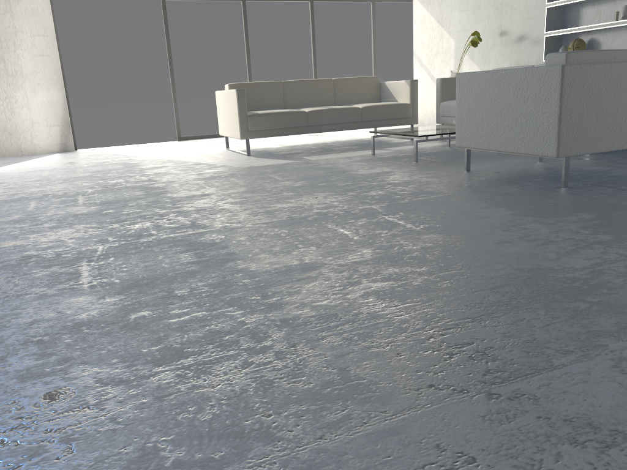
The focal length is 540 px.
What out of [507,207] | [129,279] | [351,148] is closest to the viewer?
[129,279]

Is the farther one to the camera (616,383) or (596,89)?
(596,89)

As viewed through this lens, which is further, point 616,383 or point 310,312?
point 310,312

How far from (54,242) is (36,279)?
1.63ft

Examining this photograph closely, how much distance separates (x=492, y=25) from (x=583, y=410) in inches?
219

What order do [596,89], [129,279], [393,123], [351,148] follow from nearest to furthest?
[129,279]
[596,89]
[351,148]
[393,123]

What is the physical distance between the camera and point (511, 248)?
1796 millimetres

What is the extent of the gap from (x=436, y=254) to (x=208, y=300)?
0.76 m

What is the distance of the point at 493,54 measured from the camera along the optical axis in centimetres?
572

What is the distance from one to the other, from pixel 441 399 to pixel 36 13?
263 inches

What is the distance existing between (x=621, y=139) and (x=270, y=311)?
7.53 ft

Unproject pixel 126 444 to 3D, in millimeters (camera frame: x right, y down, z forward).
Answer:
(-304, 341, 883)

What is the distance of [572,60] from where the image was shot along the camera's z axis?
8.62ft

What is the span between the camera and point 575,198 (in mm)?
2467

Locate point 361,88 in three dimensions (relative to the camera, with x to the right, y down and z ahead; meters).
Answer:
(0.52, -1.58, 5.85)

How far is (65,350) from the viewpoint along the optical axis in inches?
48.6

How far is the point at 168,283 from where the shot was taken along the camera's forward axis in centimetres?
164

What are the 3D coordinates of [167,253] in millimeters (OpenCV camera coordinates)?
(-529, 65, 1968)

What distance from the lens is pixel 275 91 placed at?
18.0 feet

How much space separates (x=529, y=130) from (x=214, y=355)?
87.6 inches

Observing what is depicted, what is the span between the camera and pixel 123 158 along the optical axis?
5.36m

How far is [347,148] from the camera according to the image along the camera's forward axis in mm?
5090

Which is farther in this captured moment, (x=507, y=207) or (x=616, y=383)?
(x=507, y=207)
